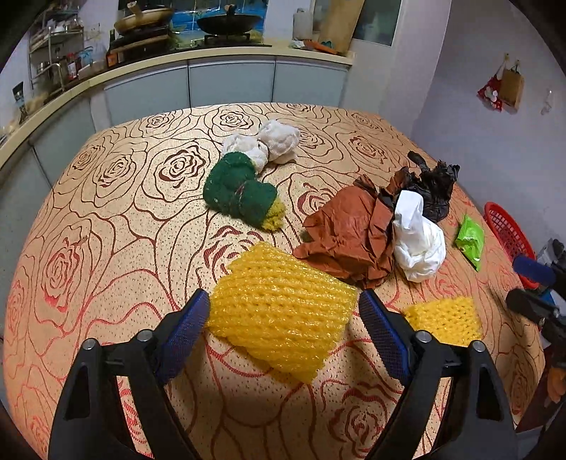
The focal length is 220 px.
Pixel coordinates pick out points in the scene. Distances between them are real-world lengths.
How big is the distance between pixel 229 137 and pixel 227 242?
0.373ft

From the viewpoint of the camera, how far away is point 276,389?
10.1 centimetres

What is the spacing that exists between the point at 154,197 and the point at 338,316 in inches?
7.49

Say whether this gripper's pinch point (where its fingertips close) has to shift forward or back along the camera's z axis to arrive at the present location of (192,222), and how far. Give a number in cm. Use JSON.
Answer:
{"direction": "forward", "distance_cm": 3.9}

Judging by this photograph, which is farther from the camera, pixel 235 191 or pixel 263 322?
pixel 235 191

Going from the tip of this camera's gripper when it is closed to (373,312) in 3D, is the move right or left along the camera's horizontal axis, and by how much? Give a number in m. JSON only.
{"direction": "right", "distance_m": 0.044}

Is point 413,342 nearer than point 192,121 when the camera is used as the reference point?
Yes

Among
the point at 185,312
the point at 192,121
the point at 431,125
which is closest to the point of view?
the point at 185,312

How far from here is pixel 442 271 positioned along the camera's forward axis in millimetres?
167

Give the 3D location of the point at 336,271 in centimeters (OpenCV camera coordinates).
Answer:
(3.2, 2.1, 12.6)

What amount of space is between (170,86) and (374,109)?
86.8 centimetres

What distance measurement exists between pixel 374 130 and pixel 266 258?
1.218 ft

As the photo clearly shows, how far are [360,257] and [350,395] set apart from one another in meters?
0.085

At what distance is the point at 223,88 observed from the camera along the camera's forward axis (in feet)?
2.393

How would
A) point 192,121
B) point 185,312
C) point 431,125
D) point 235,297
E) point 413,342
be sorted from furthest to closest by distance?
point 431,125 → point 192,121 → point 235,297 → point 185,312 → point 413,342

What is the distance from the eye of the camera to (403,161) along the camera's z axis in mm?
288

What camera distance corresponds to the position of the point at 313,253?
127mm

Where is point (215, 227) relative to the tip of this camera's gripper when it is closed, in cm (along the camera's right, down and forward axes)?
(-5.3, -4.1, 3.9)

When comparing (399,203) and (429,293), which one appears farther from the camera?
(429,293)

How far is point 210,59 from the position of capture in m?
0.609

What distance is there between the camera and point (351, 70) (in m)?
0.803

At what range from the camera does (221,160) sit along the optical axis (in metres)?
0.166

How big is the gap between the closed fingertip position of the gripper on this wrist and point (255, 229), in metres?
0.061

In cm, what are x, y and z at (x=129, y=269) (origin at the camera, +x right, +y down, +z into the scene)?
(-11.6, 2.6, 13.4)

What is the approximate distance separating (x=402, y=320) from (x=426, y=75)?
1143 mm

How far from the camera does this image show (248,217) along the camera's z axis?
0.552 ft

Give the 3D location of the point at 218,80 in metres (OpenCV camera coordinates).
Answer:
(-0.259, -0.627, 0.692)
